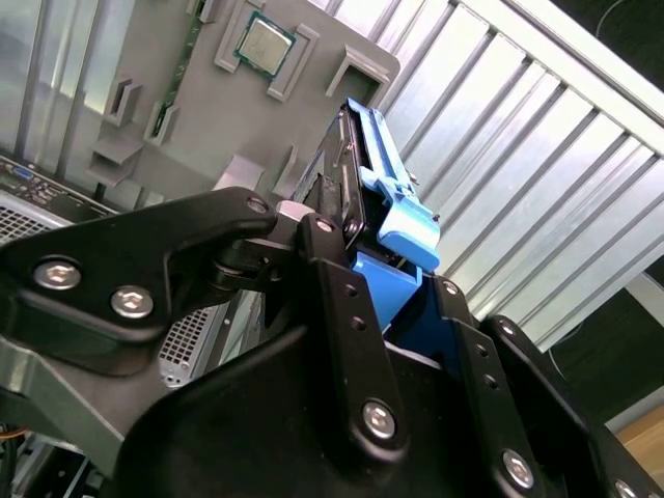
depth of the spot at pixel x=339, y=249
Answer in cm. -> 11.1 cm.
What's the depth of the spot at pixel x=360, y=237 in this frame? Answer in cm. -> 12.2 cm.
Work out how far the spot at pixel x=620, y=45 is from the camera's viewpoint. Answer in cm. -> 106.4 cm.
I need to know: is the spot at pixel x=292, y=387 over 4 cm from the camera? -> Yes.
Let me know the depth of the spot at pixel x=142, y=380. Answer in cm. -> 6.8 cm.
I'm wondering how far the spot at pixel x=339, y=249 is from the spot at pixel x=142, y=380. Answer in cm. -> 5.9 cm.
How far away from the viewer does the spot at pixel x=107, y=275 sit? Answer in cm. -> 7.0 cm.
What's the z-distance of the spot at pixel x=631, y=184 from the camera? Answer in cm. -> 39.2 cm.
